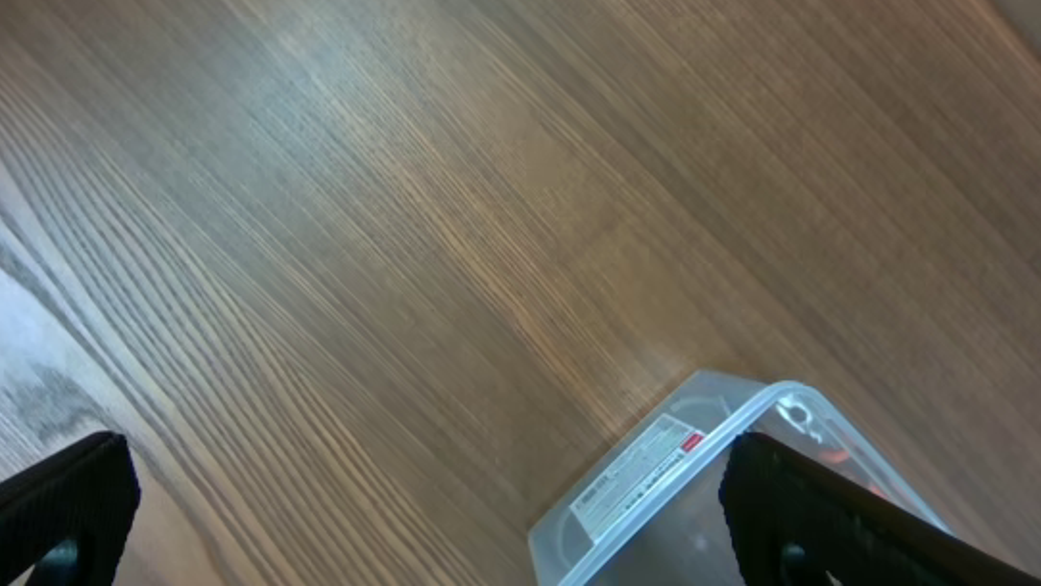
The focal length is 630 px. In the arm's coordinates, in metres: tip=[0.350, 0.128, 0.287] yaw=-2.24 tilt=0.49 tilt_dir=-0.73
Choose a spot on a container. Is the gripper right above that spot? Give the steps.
Container: pixel (632, 529)
Going straight down, the gripper lands at: (418, 309)
Error right in the image ≈ 0.103 m
Error up in the image ≈ -0.098 m
Image right, in the arm's axes = (cos(yaw), sin(yaw)) = (cos(-2.24), sin(-2.24)) = (-0.620, -0.784)
Image up, in the arm's axes = (-sin(yaw), cos(yaw)) = (0.784, -0.620)
Move = error right · image right + error up · image up = 0.103 · (-0.620, -0.784) + (-0.098) · (0.784, -0.620) = (-0.141, -0.020) m
Target = tip + move = (0.350, 0.128) + (-0.141, -0.020) = (0.209, 0.108) m
Distance to move = √((-0.141)² + (-0.020)²) = 0.142 m
Lined up (within 0.02 m)? 0.142 ≥ 0.02, so no
